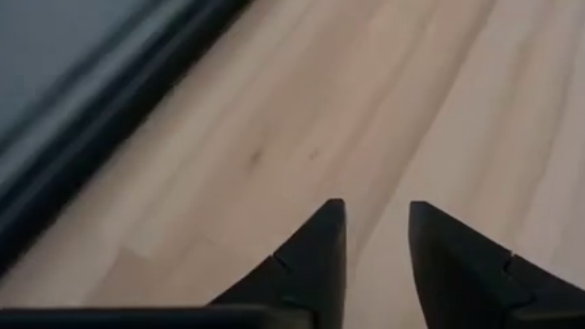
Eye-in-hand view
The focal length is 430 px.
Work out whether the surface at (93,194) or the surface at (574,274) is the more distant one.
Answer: the surface at (93,194)
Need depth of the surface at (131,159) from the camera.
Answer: 8.6 inches
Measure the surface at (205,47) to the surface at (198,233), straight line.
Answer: 4.3 inches
